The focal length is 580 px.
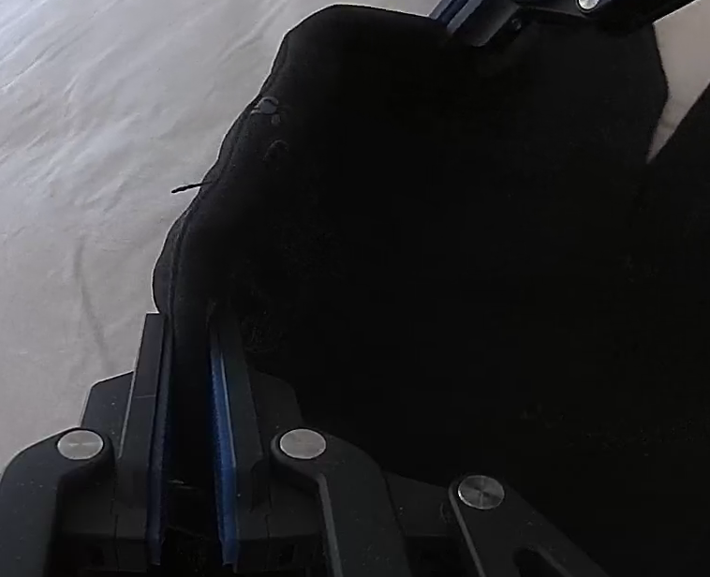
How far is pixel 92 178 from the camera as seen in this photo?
1.025 feet

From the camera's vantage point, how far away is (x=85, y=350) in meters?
0.253

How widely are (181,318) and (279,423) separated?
1.54 inches

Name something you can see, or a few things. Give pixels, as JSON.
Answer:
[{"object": "white bed", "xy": [38, 30]}, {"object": "black pants", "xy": [535, 255]}]

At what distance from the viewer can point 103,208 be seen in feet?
0.982

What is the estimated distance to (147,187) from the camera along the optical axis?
30.3cm

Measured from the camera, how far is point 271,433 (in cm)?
8.6

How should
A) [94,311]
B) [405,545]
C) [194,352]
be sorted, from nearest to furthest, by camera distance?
[405,545], [194,352], [94,311]

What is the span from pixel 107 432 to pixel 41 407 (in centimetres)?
19.1

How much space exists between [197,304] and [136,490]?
5.3 centimetres

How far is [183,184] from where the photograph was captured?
0.299 metres

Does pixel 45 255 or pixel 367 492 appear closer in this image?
pixel 367 492

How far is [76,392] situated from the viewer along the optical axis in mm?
241

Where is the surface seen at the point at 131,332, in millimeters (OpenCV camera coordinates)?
(-103, 22, 256)

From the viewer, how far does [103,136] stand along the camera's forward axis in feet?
1.086

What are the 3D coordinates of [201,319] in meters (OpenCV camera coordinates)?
(-0.031, 0.007, 0.117)

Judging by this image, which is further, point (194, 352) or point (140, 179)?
point (140, 179)

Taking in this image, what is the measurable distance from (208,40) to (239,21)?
0.093ft
